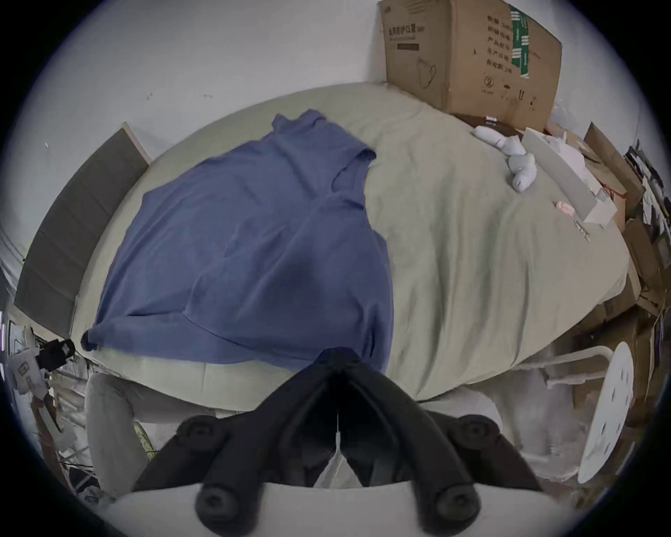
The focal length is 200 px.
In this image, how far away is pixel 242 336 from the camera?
15.9 cm

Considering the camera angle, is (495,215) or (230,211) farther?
(230,211)

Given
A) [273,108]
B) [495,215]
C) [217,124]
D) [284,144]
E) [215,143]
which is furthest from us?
[217,124]

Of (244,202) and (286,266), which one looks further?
(244,202)

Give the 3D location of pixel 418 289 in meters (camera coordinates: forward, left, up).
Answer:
(0.175, -0.077, -0.019)

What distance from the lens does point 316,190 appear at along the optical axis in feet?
0.82

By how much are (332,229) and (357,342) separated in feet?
0.38

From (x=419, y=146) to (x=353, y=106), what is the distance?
1.006ft

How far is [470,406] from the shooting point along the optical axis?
4.72 inches

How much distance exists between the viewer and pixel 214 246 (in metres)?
0.24

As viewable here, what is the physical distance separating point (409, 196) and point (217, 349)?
28.4cm

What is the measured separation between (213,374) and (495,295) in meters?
0.30

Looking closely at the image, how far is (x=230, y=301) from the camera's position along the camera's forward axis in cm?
18.0

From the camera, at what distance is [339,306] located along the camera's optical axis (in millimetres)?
162

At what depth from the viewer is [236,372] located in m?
0.16

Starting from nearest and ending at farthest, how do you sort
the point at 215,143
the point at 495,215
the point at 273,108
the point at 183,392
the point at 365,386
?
the point at 365,386 → the point at 183,392 → the point at 495,215 → the point at 215,143 → the point at 273,108

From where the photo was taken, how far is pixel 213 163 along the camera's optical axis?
364mm

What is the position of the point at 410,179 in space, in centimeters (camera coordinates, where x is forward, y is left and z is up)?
(25.4, -10.8, 12.9)

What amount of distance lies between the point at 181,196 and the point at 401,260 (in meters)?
0.46

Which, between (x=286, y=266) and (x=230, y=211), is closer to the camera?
(x=286, y=266)

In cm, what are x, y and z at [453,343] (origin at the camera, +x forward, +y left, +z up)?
(14.5, -10.3, -6.5)

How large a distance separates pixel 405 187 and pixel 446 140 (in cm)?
21.0

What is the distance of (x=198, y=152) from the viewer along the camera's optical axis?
0.49 meters
